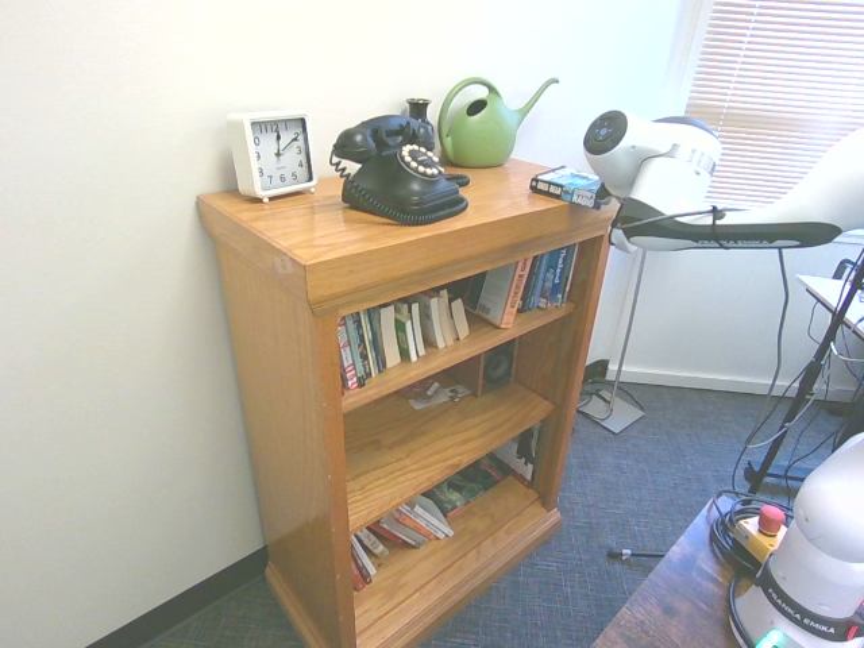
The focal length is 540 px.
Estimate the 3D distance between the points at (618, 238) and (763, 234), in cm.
28.4
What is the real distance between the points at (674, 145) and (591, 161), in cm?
11.0
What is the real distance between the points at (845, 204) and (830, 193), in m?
0.02
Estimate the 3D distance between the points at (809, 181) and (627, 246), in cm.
33.2
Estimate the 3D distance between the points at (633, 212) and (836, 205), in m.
0.23
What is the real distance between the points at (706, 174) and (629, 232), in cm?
12.1
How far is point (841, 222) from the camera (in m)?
0.60
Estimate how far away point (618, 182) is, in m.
0.81
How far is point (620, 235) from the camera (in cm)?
90.4
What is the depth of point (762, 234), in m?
0.64
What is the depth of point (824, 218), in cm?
59.9
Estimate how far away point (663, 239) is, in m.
0.73
